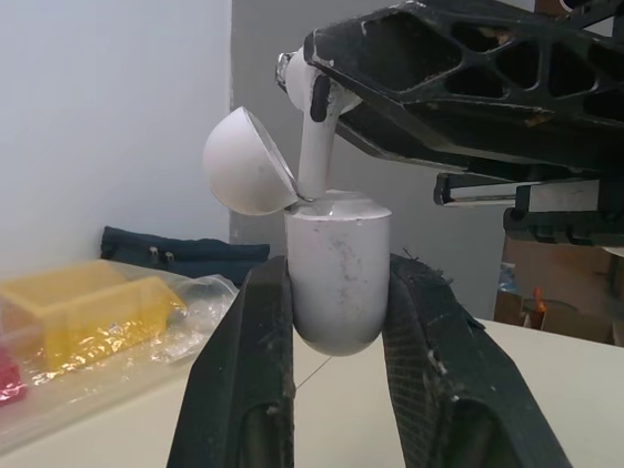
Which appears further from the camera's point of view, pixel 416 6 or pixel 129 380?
pixel 129 380

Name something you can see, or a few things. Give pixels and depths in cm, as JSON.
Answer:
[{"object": "earbud case", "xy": [336, 276], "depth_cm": 7.7}]

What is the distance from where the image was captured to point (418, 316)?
0.070 metres

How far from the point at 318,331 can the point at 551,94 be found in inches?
2.23

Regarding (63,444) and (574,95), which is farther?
(63,444)

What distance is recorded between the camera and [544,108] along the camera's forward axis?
7.1 centimetres

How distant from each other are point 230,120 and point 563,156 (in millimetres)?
63

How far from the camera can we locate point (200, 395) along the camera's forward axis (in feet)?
0.199

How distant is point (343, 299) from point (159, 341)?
416 mm

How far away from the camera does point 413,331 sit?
7.0 centimetres

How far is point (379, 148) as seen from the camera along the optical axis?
0.104 m

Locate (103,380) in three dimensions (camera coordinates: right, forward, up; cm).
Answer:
(-18.8, 38.5, -13.3)

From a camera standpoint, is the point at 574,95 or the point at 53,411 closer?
the point at 574,95

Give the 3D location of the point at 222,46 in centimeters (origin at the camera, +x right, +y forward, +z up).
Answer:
(-18.0, 86.5, 37.9)

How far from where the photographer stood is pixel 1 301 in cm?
44.2

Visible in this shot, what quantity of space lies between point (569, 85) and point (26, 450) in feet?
1.276

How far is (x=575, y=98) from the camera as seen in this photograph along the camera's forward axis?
7.2 cm

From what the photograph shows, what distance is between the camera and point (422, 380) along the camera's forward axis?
0.065m
